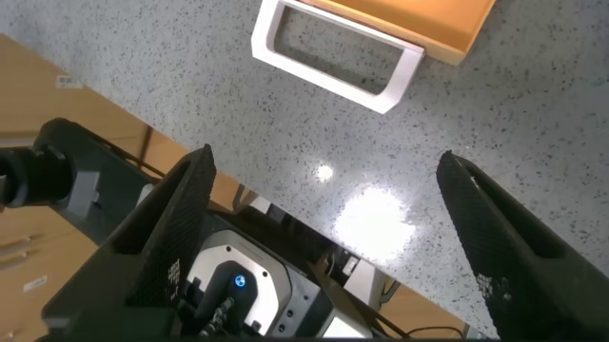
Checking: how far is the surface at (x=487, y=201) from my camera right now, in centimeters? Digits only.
9.2

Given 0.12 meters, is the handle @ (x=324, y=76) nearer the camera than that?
no

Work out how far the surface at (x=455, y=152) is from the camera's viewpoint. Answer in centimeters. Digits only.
27.1

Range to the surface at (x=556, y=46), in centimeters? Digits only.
23.3

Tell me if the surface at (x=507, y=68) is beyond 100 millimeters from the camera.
yes

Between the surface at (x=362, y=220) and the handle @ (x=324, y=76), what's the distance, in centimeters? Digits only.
14.6

